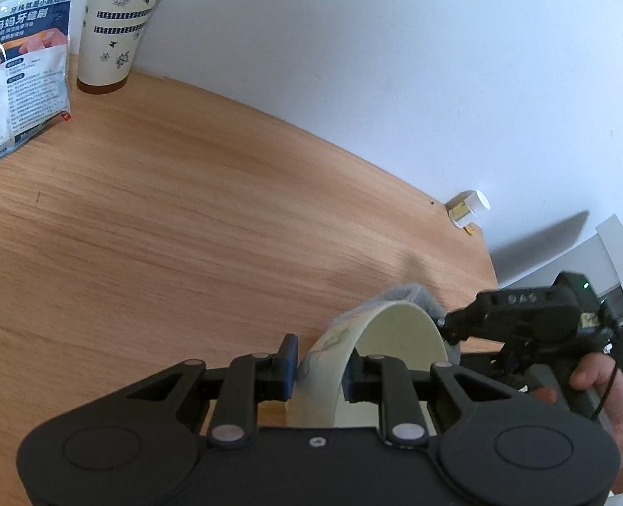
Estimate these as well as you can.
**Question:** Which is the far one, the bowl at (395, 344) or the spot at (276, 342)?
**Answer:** The spot at (276, 342) sits farther back.

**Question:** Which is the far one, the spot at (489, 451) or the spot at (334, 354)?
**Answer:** The spot at (334, 354) sits farther back.

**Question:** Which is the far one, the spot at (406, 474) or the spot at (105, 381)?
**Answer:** The spot at (105, 381) sits farther back.

